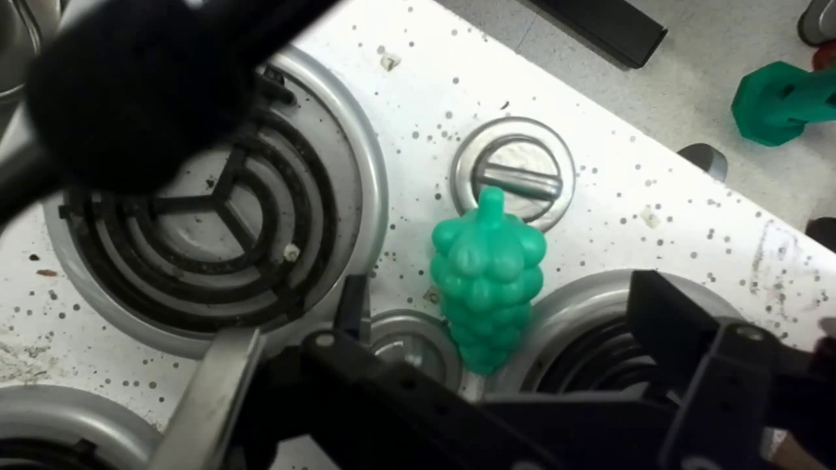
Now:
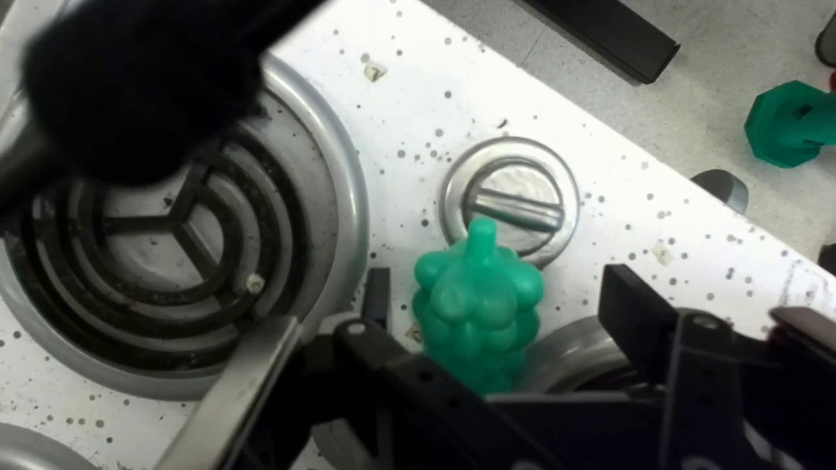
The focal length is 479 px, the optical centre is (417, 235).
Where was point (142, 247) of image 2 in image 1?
[188, 225]
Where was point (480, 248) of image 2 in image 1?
[490, 213]
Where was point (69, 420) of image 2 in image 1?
[125, 383]
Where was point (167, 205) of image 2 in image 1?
[210, 187]
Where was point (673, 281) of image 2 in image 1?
[660, 241]
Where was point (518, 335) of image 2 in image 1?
[525, 290]
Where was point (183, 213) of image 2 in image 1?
[224, 193]
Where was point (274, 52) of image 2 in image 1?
[298, 46]
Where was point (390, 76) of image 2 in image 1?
[403, 65]
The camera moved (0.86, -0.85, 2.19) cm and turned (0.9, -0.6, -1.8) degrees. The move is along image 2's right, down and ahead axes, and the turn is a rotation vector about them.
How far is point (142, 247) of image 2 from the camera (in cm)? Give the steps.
Match in image 1: (188, 225)
Lens distortion: small
Without the rotation = (188, 225) rotated by (-0.9, 0.6, 1.8) degrees = (195, 225)
Shift in x = 195 − 142 = 53 px
Pixels from centre = 195 − 417 = -222 px
Depth = (focal length × move right − pixels from centre × move ahead) / shift = (479 × 0.86 − (-222) × 2.19) / 53 = (411.94 − (-486.18)) / 53 = 898.12 / 53 = 16.9 cm
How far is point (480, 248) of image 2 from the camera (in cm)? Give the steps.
Match in image 1: (490, 213)
Lens distortion: small
Without the rotation = (490, 213) rotated by (-0.9, 0.6, 1.8) degrees = (496, 223)
Shift in y = 223 − 248 = -25 px
Pixels from centre = 223 − 235 = -12 px
Depth = (focal length × move down − pixels from centre × move ahead) / shift = (479 × (-0.85) − (-12) × 2.19) / (-25) = (-407.15 − (-26.28)) / (-25) = -380.87 / (-25) = 15.2 cm
